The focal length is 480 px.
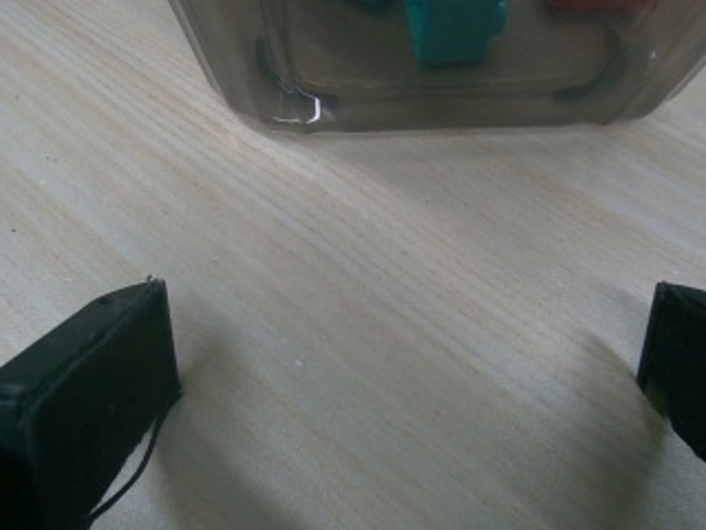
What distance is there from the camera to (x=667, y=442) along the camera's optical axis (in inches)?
3.61

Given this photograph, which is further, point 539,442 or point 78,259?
point 78,259

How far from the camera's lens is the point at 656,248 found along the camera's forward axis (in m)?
0.110

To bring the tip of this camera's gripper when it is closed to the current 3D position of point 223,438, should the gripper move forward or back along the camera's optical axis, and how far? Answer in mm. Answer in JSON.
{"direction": "back", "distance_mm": 17}

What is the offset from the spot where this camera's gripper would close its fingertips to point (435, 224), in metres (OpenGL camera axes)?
(0.009, 0.016, -0.002)

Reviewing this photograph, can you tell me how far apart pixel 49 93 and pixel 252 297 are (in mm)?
89

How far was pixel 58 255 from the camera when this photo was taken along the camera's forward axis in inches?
4.47

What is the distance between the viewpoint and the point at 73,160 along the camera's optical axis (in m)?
0.126

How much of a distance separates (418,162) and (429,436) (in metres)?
0.066

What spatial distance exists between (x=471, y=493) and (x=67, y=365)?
0.234 ft

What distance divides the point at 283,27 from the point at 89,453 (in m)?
0.118

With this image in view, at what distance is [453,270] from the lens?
0.358 feet

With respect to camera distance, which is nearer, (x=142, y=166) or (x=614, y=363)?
(x=614, y=363)

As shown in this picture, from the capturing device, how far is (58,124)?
13.1cm

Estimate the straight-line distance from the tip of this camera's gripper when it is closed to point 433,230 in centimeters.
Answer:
1.7

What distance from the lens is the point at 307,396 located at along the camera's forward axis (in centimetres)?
9.8

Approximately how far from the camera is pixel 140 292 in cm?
7.9

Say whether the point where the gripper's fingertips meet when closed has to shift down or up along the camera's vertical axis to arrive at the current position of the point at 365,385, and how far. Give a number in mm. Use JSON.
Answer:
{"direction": "down", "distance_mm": 18}

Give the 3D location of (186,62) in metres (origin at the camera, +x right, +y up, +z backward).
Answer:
(-0.049, 0.059, -0.141)

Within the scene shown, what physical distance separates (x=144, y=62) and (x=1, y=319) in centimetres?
8.1

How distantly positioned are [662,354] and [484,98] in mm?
81

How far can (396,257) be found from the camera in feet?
0.364

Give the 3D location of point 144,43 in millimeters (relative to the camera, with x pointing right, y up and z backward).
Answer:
(-63, 67, -145)

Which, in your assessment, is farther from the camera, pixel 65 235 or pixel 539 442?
pixel 65 235

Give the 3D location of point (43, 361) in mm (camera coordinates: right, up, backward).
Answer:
(-40, -12, -62)
